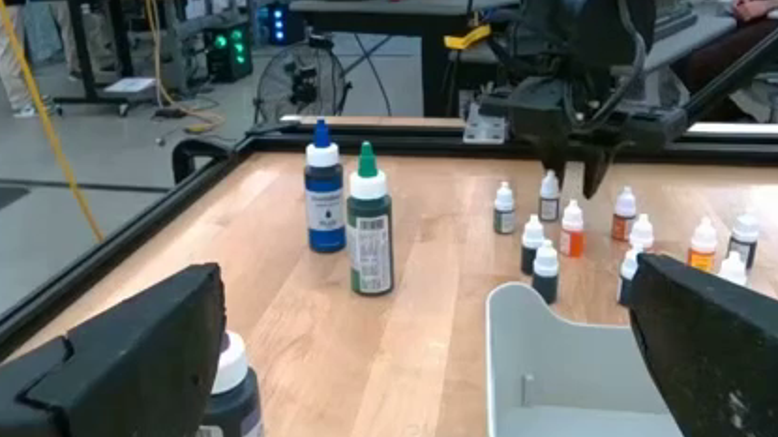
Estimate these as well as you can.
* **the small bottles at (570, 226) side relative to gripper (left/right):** right
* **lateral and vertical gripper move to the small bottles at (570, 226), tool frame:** 15.7cm right / 16.1cm down
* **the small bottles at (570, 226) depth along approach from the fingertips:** 35.8cm
